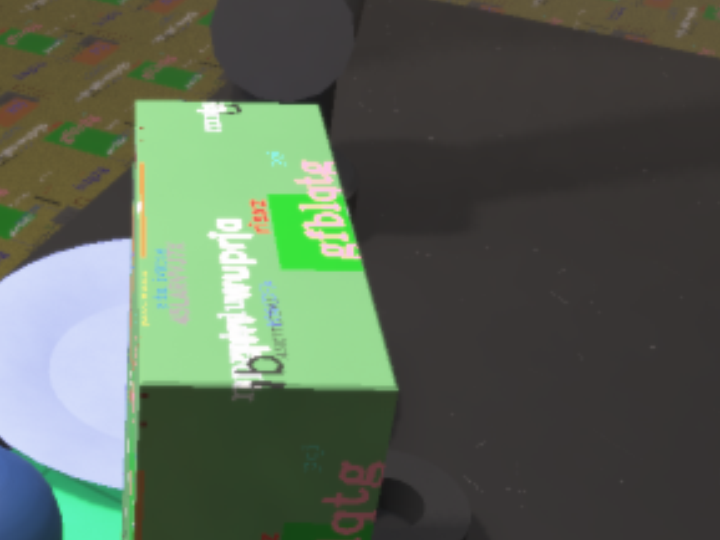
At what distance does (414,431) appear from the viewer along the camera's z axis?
0.641 m

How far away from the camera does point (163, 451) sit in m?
0.315

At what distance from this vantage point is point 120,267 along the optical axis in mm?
705

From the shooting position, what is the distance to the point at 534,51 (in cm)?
106.5

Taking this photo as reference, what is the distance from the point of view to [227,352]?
31.8 centimetres
